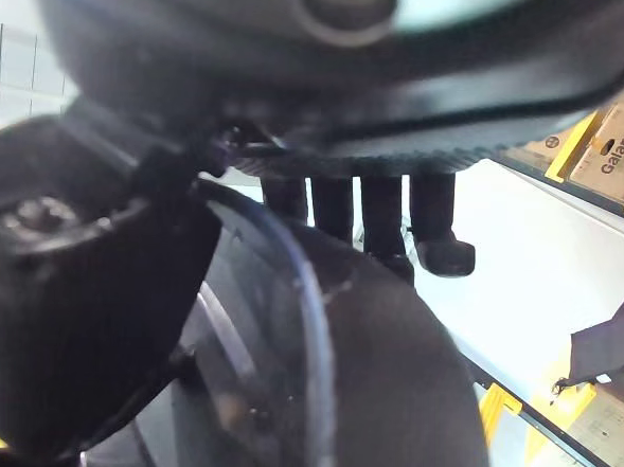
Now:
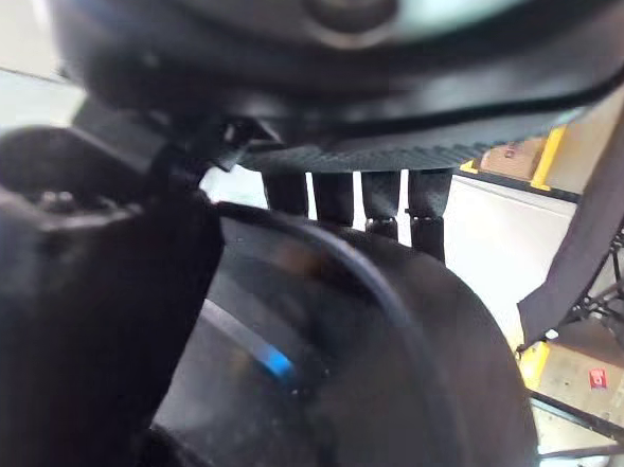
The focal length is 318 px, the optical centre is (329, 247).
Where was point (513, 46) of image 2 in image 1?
on the gripper
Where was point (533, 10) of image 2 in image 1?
on the gripper
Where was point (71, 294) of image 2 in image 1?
moved
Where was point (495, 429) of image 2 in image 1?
out of view
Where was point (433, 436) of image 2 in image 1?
out of view
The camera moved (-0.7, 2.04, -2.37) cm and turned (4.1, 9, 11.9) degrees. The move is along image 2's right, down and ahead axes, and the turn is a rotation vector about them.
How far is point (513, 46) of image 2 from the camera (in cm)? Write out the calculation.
Same point in image 1: it moves with the camera, so can't triangulate
Depth ≈ 4.1 cm
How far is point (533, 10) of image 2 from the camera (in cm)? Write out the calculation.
Same point in image 1: it moves with the camera, so can't triangulate
Depth ≈ 3.8 cm
